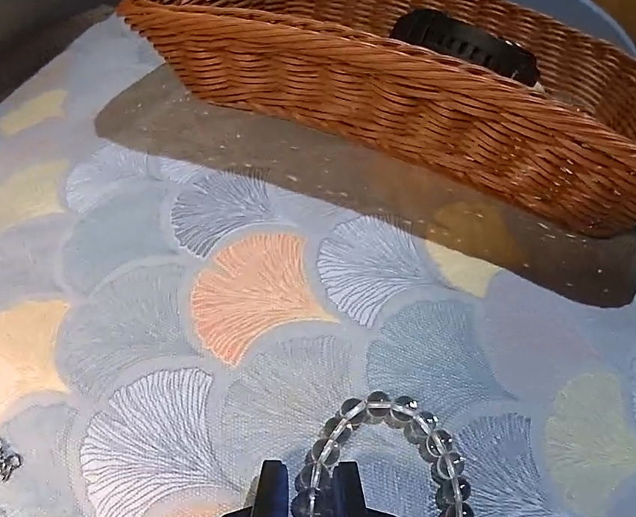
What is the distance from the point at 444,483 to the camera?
0.120 meters

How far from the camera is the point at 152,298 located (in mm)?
159

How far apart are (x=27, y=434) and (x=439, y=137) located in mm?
198

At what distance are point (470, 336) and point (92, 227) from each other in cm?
15.8

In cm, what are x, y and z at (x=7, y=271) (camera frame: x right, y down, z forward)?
(-13.1, -0.1, 16.5)

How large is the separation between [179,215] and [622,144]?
174 millimetres

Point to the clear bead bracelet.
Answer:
[384, 465]

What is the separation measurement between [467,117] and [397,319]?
0.281 ft

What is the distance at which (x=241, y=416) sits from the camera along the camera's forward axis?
132mm

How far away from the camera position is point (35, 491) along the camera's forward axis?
0.361 feet

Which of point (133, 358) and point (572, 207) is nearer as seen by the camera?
point (133, 358)

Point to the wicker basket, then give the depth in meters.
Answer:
[399,92], 0.177 meters

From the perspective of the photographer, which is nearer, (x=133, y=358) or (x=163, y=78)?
(x=133, y=358)

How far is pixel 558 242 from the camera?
192 mm

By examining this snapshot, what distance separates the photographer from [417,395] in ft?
0.458

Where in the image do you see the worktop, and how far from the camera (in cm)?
(250, 309), 15.8 cm

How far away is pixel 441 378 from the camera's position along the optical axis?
0.144m

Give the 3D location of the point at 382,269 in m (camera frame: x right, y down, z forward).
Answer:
(0.024, 0.004, 0.172)

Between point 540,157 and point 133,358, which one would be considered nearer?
point 133,358

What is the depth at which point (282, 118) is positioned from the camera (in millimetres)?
233
